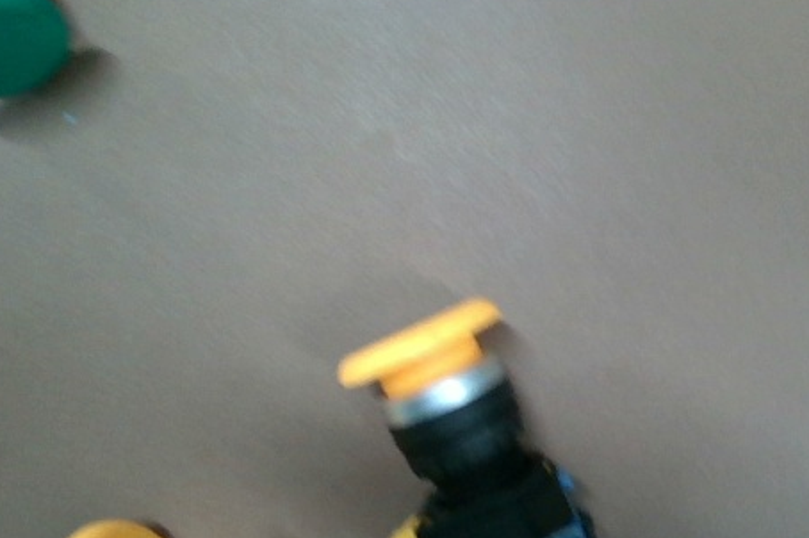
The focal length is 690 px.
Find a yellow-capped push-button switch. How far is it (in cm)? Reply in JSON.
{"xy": [435, 350], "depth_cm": 14.1}
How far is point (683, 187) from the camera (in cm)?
17.1
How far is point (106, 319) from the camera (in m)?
0.178
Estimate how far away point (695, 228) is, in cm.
17.1
